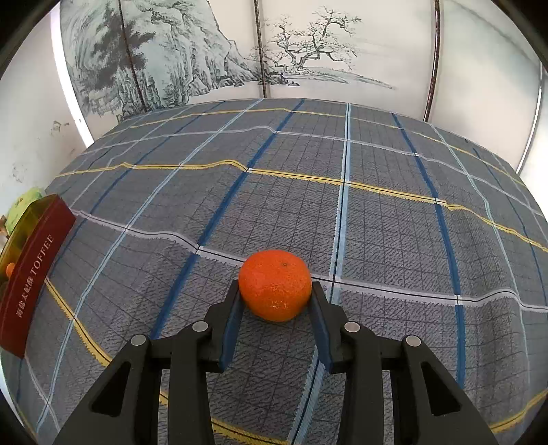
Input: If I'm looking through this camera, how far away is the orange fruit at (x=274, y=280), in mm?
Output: 99 millimeters
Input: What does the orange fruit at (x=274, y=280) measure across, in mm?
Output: 37 millimeters
